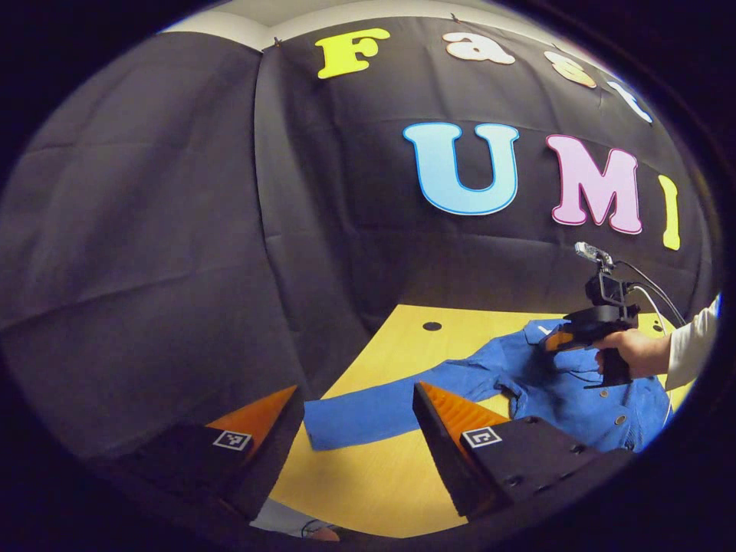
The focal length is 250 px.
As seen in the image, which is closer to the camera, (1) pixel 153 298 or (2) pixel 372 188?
(1) pixel 153 298

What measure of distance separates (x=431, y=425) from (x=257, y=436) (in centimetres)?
8.0

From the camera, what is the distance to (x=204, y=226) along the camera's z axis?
0.558 metres

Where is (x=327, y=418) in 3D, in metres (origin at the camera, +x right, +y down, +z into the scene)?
(-0.063, 0.269, 0.339)

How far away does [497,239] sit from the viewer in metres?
0.637

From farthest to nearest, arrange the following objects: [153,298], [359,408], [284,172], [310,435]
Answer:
1. [284,172]
2. [153,298]
3. [359,408]
4. [310,435]

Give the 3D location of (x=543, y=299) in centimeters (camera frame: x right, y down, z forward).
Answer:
(56.4, 8.0, 63.9)

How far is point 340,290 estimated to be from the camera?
87.4 cm

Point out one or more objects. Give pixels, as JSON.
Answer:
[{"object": "shirt", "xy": [593, 399]}]

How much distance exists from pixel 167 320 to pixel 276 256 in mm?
397

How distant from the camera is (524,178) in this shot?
1.750ft

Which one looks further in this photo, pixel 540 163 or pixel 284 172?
pixel 284 172

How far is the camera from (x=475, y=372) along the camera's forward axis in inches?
16.79

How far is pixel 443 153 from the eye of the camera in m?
0.586

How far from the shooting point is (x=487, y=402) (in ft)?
1.111

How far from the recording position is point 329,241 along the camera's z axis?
0.816 meters

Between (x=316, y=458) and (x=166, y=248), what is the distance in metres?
0.634

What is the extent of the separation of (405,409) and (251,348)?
20.59 inches
